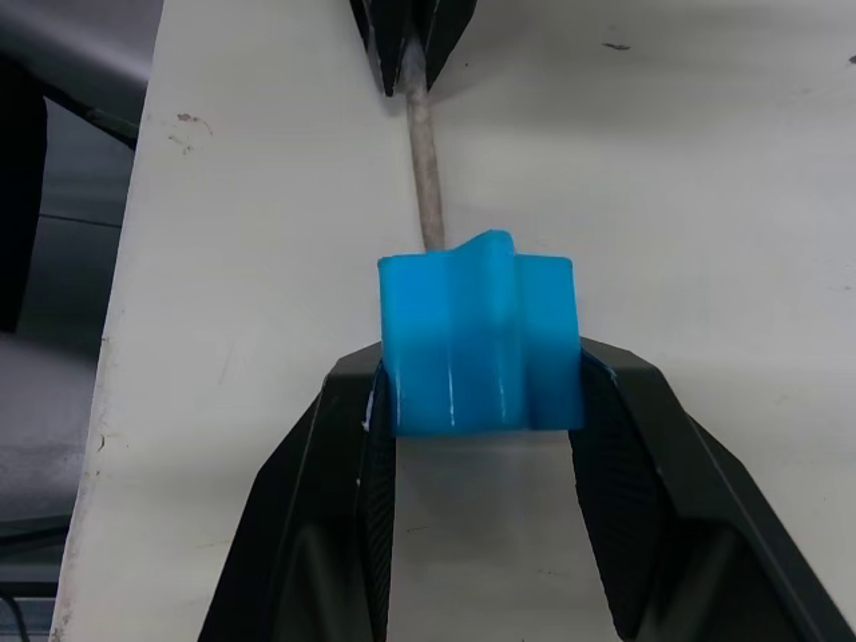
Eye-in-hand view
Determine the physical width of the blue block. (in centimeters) 3.2 cm
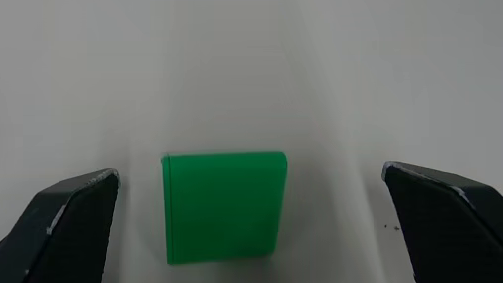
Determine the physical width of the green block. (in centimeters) 3.1 cm
